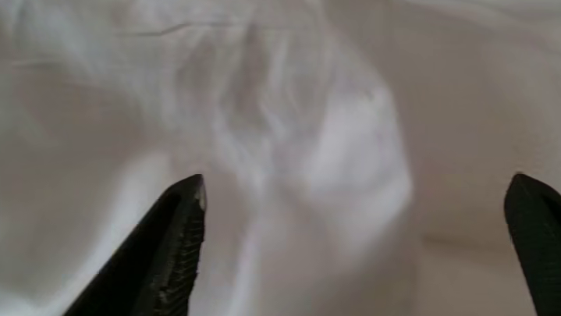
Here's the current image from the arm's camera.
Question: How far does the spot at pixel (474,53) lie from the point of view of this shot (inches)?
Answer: Its depth is about 8.4 inches.

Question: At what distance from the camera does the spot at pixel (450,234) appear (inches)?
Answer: Depth: 7.8 inches.

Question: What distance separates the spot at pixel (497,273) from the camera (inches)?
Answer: It's 7.6 inches away.

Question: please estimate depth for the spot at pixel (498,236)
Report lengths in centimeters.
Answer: It's about 19.5 centimeters away.

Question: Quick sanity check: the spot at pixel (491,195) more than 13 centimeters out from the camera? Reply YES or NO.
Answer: YES.

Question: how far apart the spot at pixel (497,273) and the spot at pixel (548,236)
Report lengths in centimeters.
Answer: It comes to 10.4 centimeters.

